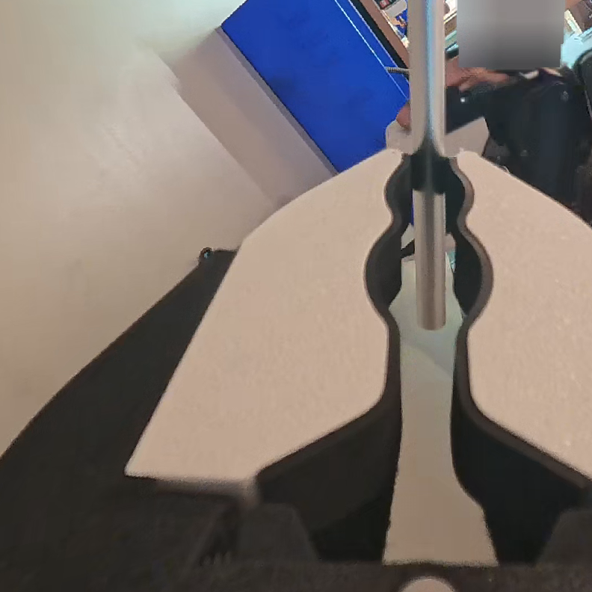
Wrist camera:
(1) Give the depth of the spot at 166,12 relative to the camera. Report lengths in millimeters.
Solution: 464 mm, roughly.
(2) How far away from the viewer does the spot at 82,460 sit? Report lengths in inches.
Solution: Roughly 2.9 in from the viewpoint.
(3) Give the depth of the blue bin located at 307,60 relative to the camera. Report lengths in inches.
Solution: Its depth is about 21.7 in.
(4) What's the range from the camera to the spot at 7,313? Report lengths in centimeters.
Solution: 20.3 cm, roughly.
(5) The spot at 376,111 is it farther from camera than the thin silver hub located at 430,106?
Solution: yes
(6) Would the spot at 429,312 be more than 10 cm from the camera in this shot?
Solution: yes
